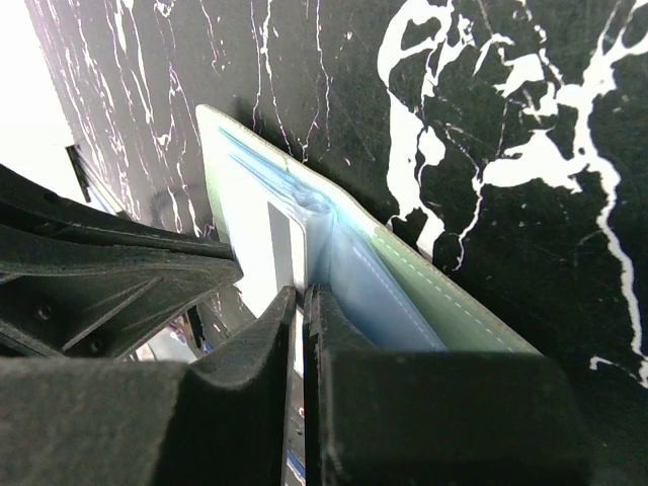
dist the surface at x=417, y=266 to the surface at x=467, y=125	0.040 m
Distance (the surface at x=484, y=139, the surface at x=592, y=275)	0.034 m
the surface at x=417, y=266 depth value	0.108 m
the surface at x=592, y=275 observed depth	0.075 m
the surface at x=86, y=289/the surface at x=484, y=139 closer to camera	the surface at x=484, y=139
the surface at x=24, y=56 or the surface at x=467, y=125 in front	the surface at x=467, y=125
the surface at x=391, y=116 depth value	0.099 m
